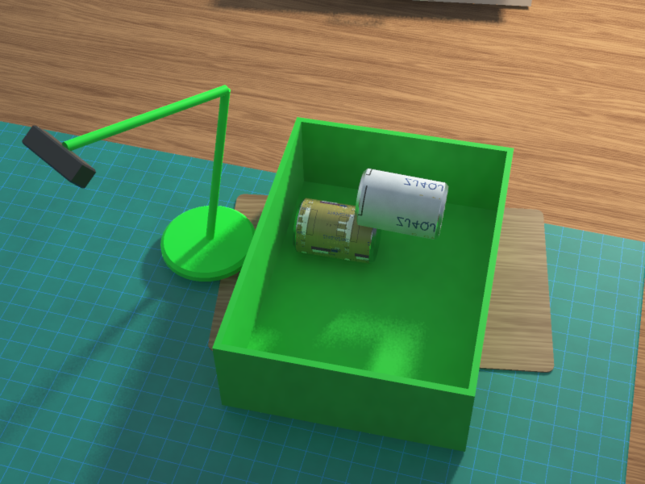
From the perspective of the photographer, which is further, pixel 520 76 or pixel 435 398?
pixel 520 76

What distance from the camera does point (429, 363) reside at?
129.1 centimetres

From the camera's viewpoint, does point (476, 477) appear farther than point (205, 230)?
No

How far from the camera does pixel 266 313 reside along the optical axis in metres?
1.347

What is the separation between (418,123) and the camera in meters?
2.868

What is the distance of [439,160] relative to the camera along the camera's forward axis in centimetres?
141.2

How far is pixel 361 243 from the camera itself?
4.428 feet

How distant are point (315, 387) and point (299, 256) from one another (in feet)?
0.901

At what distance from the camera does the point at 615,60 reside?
303.6 centimetres

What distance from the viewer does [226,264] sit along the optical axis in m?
1.383

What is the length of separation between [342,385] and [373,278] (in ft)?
0.818

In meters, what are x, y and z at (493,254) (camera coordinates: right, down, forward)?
(0.208, 0.015, 1.254)

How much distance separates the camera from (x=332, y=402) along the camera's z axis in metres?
1.197

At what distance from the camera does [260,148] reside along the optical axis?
2.815 metres

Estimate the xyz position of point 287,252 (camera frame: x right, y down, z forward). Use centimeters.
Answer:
(-4.8, 1.5, 141.5)

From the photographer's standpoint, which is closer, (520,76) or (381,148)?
(381,148)

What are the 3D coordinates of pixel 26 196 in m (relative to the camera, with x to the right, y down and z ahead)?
(-0.434, -0.067, 1.502)

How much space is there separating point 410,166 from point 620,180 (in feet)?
4.724

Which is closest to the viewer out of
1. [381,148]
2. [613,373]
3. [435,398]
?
[435,398]

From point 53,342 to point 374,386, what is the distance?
17.51 inches

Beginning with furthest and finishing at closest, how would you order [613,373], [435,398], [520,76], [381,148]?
[520,76] > [381,148] > [613,373] > [435,398]

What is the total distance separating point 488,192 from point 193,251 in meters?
0.419

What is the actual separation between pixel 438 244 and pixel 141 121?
0.463 m
